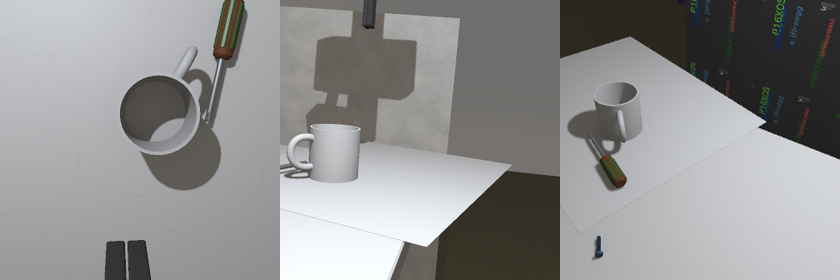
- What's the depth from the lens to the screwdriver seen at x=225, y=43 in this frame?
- Around 30.4 cm.
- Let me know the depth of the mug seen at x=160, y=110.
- Around 33.1 cm.
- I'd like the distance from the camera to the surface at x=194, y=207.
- Around 34.8 cm.
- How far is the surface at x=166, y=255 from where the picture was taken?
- Around 35.6 cm.
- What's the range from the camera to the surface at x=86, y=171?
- Around 34.5 cm.
